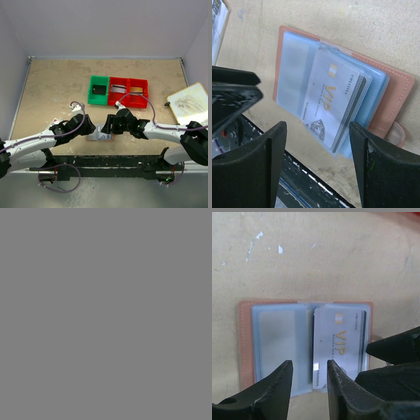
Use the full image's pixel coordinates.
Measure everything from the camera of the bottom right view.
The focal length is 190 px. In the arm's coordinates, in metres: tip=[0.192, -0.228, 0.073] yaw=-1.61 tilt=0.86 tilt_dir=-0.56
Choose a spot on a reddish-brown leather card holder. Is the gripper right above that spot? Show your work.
Reddish-brown leather card holder: pixel (278, 335)
Spot straight below the gripper: (283, 350)
Offset right in the picture ≈ -0.005 m
Offset up in the picture ≈ 0.016 m
Picture right, in the arm's axes = (cos(yaw), sin(yaw)) = (cos(-1.61), sin(-1.61)) = (-0.039, -0.999)
Picture up, in the arm's axes = (-sin(yaw), cos(yaw)) = (0.999, -0.039)
Move = offset right * picture right + offset up * picture up = -0.005 * (-0.039, -0.999) + 0.016 * (0.999, -0.039) = (0.016, 0.004) m
Target = tip + move = (0.192, -0.228) + (0.016, 0.004) = (0.208, -0.224) m
Length of the move = sqrt(0.016^2 + 0.004^2) = 0.016 m
Lined up (within 0.02 m)? 0.016 < 0.02, so yes
